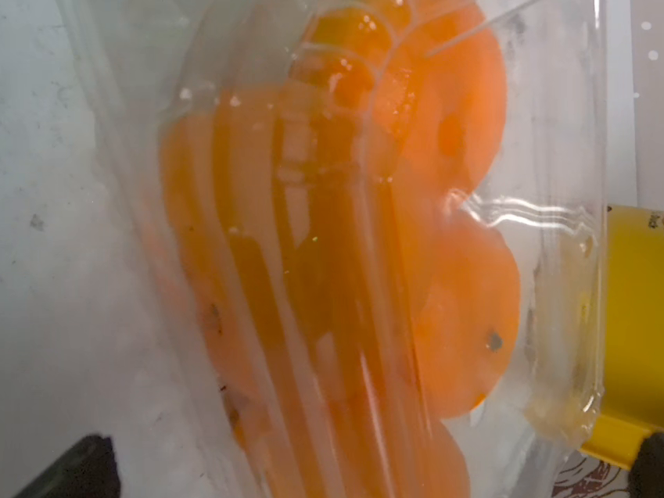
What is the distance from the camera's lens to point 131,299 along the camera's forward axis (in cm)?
15.7

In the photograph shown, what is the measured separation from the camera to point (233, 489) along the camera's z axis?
201 mm

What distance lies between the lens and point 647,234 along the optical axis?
330mm

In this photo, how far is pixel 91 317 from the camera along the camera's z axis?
0.493ft

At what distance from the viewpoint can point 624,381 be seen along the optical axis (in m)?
0.312

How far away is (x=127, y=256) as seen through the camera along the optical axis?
153 mm

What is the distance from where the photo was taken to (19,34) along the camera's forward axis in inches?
4.79

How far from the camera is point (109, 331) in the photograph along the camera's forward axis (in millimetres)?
155

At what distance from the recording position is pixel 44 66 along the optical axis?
127mm
